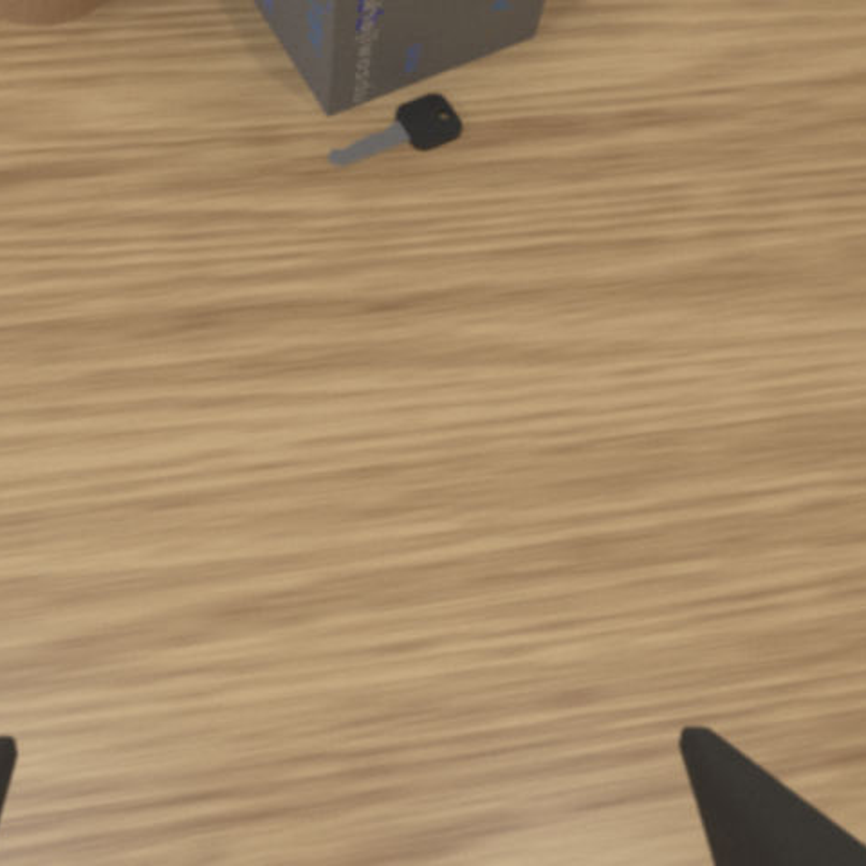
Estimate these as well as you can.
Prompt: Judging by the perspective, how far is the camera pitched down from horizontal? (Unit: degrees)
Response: 65

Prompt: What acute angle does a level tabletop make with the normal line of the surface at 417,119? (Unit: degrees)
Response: 90

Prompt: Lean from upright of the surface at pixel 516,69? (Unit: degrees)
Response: 90

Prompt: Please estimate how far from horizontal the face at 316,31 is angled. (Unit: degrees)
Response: 90

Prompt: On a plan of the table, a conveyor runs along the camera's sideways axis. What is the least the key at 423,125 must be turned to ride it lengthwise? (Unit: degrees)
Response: 29

